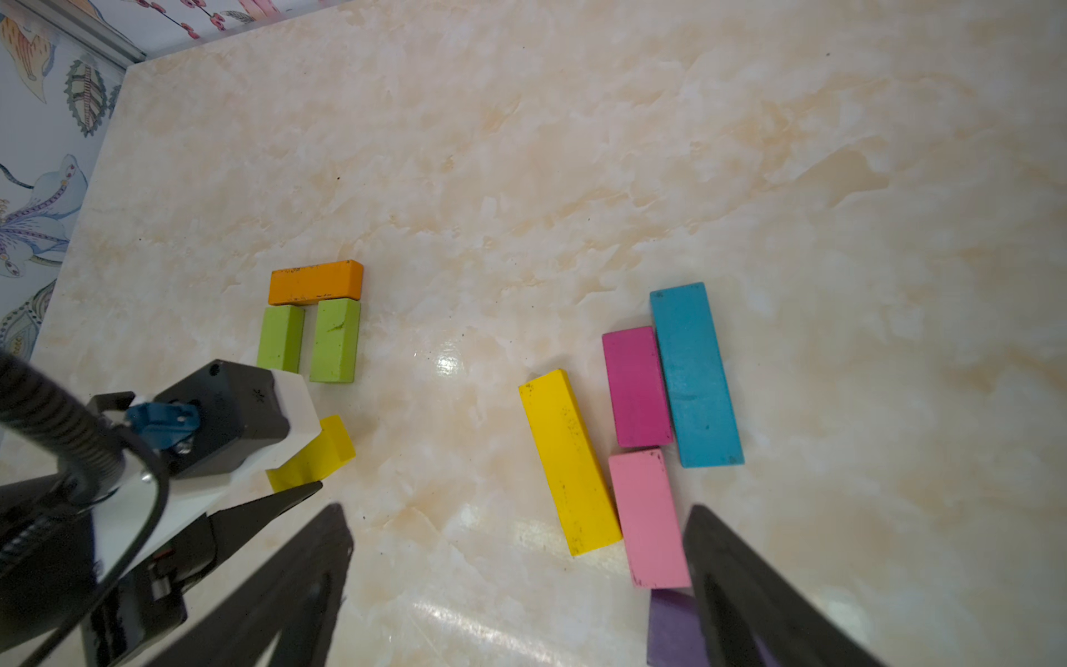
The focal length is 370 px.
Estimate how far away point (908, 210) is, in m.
0.200
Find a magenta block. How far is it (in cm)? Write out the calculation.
Position in the image: (634, 388)
Edge pixels: (610, 393), (664, 384)
Size in the image = sqrt((664 - 610)**2 + (393 - 384)**2) = 55 px
Physical size ~ 3.0 cm
Depth = focal length * physical size / size in the image = 370 * 3.0 / 55 = 20.2 cm
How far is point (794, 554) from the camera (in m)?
0.185
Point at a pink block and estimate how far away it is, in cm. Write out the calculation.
Position in the image: (649, 516)
Edge pixels: (621, 527), (676, 515)
Size in the image = sqrt((676 - 621)**2 + (527 - 515)**2) = 56 px
Physical size ~ 2.9 cm
Depth = focal length * physical size / size in the image = 370 * 2.9 / 56 = 19.2 cm
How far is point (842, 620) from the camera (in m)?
0.175
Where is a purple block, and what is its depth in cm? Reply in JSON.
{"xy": [672, 630], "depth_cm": 18.2}
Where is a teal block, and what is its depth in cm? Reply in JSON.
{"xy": [695, 374], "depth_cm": 20.2}
